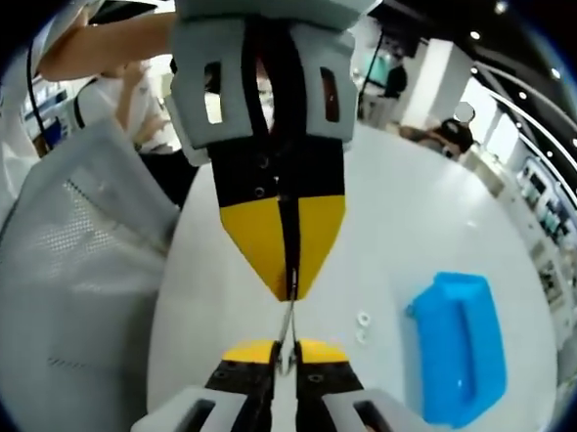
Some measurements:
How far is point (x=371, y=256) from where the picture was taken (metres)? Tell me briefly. Looking through the camera, point (x=371, y=256) is about 0.245 metres away.
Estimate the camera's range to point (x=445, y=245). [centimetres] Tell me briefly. Point (x=445, y=245) is at a depth of 29.1 centimetres.
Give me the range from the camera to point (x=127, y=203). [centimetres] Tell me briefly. The estimated depth of point (x=127, y=203) from the camera is 18.5 centimetres.
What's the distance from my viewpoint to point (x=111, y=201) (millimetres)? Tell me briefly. Point (x=111, y=201) sits 171 millimetres from the camera.
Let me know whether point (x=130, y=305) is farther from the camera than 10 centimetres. yes
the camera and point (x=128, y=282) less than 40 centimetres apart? yes
